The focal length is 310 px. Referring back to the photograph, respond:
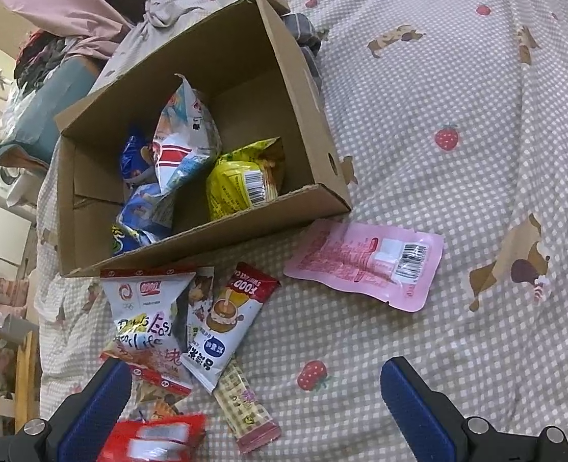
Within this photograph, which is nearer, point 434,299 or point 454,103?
point 434,299

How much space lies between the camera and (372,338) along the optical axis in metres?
0.191

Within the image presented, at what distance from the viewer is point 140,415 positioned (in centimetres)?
23.6

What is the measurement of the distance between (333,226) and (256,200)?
0.063 metres

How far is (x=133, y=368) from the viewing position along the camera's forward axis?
0.825 ft

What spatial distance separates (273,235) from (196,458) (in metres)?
0.200

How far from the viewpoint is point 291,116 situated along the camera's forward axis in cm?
29.2

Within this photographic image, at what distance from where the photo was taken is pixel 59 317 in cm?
37.5

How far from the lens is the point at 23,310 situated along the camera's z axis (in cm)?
161.3

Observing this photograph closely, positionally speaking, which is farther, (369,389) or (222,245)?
(222,245)

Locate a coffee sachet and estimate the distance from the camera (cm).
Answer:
(228, 331), 22.2 cm

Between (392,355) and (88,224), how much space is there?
340 mm

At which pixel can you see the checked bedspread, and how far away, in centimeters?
[498,112], 20.8 centimeters

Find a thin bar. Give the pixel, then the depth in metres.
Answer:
(248, 413), 0.201 metres

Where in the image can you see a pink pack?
[365, 262]

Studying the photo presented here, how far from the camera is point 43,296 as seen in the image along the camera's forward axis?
17.79 inches

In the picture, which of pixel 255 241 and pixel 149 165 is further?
pixel 149 165

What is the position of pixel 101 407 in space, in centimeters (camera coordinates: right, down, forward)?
(-5.5, 5.2, 7.2)

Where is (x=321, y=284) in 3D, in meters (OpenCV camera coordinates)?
(0.027, 0.038, 0.225)

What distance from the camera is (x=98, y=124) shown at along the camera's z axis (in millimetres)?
312

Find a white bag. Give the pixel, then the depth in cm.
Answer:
(146, 311), 24.3 cm

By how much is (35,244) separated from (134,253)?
2.619 meters
